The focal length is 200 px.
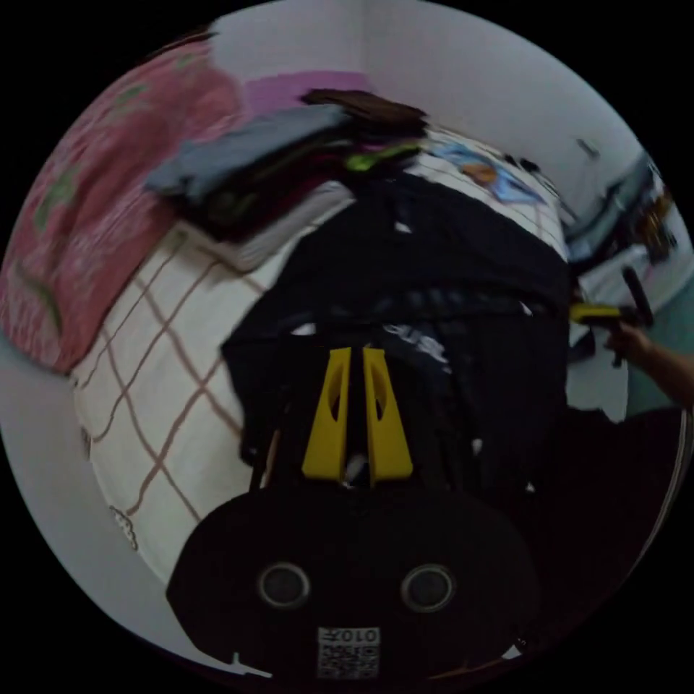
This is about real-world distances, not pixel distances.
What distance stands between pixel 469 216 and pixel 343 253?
0.401 m

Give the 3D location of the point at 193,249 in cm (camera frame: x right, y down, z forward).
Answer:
(-45.2, -29.7, 44.0)

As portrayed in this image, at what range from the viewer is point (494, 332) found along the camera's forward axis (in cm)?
31.8

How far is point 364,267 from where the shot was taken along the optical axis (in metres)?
0.364

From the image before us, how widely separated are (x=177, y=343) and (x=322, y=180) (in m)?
0.488

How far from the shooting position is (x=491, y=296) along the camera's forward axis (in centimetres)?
33.7

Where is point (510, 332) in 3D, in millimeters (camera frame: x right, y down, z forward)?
(309, -39, 318)

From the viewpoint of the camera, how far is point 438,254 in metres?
0.375

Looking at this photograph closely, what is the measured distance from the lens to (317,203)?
409 mm

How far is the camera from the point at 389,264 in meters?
0.367

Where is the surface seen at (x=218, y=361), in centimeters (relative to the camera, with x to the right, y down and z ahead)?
(-23.6, 1.5, 32.3)

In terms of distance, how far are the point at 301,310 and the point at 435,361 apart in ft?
0.776

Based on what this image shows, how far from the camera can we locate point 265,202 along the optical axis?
0.290 m

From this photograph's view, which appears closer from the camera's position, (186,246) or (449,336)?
(449,336)

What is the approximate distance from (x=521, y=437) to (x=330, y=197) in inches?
25.85

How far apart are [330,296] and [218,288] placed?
265 mm

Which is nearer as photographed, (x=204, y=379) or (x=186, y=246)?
(x=204, y=379)

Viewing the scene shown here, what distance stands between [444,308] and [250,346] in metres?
0.341

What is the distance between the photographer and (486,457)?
0.807 ft

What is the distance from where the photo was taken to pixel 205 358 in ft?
1.069
